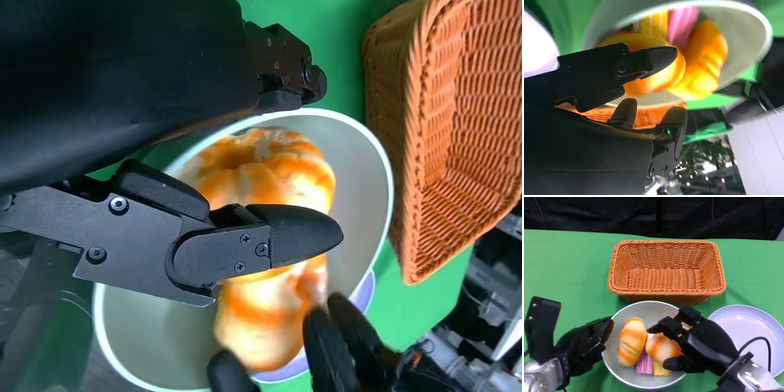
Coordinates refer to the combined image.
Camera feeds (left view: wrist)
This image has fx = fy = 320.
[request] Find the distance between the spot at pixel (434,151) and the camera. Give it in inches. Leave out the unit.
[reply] 14.7
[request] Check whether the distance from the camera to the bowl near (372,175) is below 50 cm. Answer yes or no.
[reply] yes
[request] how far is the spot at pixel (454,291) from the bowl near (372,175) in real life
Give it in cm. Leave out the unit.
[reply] 59.4
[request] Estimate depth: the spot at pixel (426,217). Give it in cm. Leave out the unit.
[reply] 39.0
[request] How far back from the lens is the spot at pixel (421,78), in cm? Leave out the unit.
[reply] 20.3
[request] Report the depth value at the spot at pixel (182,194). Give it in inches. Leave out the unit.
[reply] 4.0
